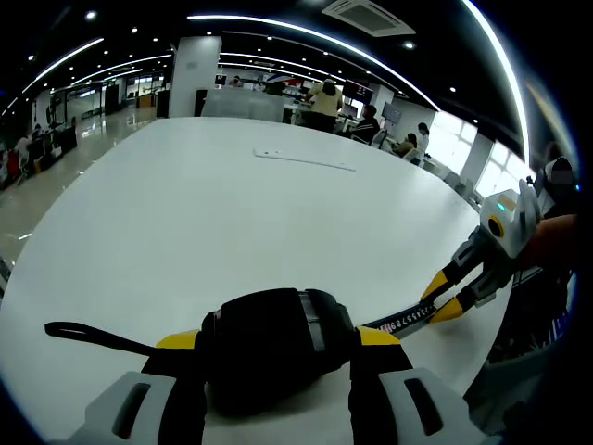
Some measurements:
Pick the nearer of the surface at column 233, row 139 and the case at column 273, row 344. case at column 273, row 344
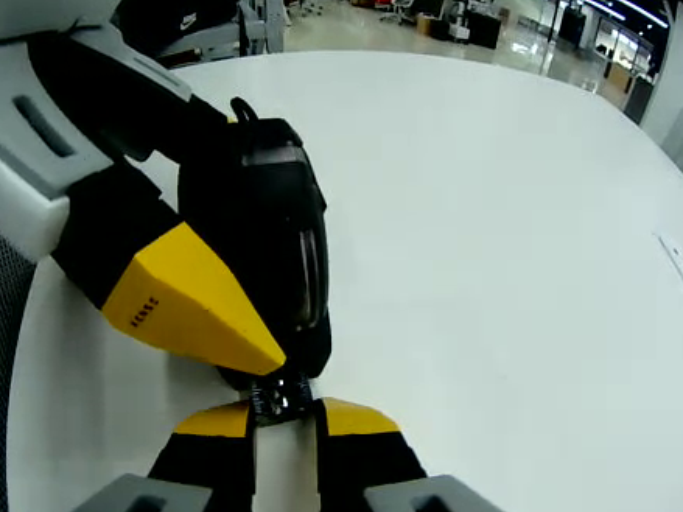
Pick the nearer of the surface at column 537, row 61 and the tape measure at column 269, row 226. tape measure at column 269, row 226
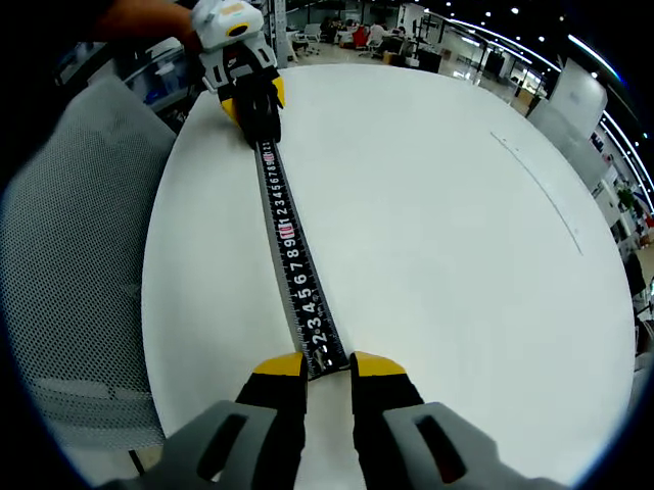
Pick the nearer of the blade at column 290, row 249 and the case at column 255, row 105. blade
